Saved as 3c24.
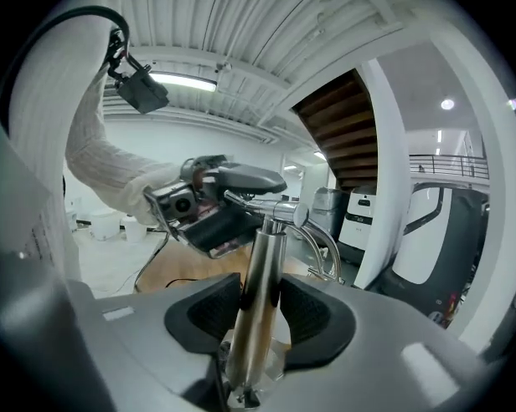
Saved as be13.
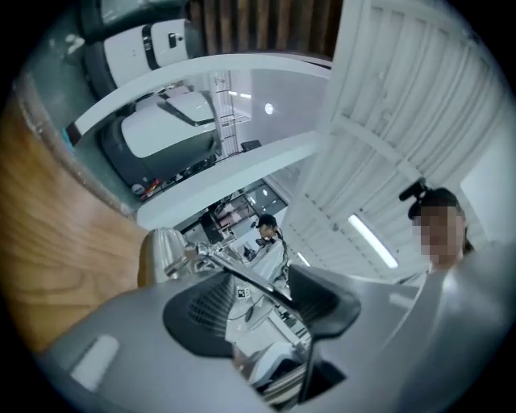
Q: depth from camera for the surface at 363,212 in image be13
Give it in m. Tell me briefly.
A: 1.61 metres, roughly.
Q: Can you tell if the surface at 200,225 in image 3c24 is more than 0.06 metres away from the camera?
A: yes
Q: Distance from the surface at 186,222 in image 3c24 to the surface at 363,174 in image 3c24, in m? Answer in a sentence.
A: They're about 2.86 metres apart.
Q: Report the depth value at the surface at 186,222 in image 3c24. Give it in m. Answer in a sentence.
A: It's about 0.13 metres away.
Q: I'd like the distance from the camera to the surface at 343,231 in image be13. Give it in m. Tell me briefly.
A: About 2.20 metres from the camera.
